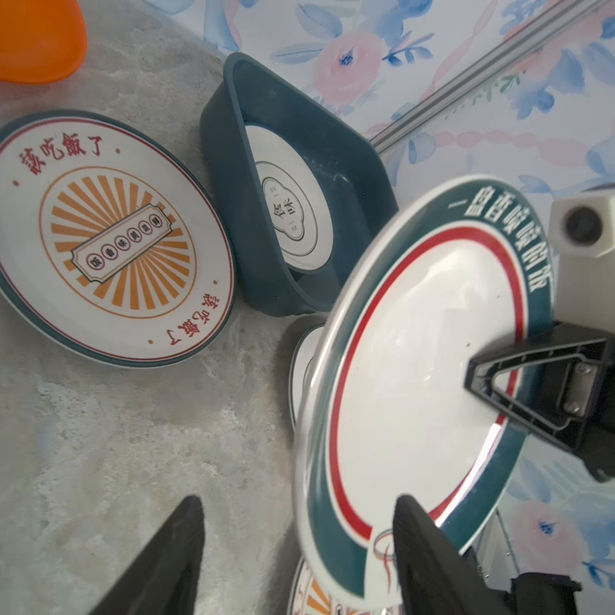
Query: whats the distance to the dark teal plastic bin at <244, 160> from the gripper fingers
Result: I estimate 0.27 m.
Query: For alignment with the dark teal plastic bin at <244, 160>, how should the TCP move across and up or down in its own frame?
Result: Move 0.05 m left and 0.06 m up.
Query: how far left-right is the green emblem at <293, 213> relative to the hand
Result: Estimate: 0.01 m left.
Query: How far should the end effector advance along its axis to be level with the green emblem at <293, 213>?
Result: Around 0.36 m forward.
